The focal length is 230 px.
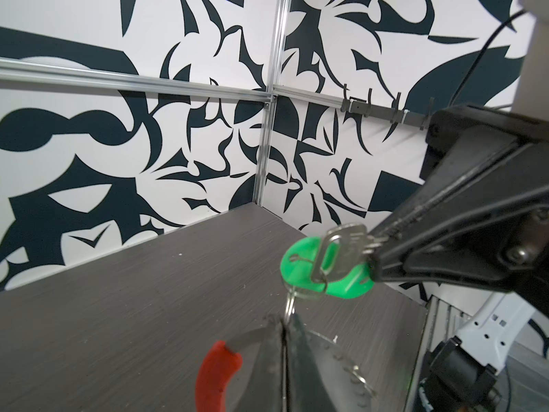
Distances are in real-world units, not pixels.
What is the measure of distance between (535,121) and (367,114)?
0.615 meters

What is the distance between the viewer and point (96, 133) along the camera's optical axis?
1.782 ft

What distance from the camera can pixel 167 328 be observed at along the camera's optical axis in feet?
1.604

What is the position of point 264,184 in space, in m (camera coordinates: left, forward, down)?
(0.040, 1.027, -0.092)

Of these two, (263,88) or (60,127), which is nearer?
(60,127)

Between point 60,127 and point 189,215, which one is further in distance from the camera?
point 189,215

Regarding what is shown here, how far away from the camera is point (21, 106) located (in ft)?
1.456

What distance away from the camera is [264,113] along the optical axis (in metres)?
0.907

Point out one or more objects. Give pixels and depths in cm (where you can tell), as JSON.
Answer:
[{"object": "key", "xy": [351, 246], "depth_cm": 8.4}, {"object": "keyring", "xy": [296, 270]}, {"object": "smooth red plastic sleeve", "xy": [215, 370]}, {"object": "table", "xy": [105, 320], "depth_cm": 48.5}]

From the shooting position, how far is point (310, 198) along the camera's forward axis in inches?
35.15

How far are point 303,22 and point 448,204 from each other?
870 millimetres

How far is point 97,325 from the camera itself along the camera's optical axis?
1.561ft

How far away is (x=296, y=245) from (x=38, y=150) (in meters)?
0.646

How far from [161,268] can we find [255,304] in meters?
0.268

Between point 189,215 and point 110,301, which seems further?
point 189,215

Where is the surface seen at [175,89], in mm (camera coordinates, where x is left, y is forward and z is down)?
(261, 609, -290)

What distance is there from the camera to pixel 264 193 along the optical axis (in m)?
1.042

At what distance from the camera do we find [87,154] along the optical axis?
1.795 feet
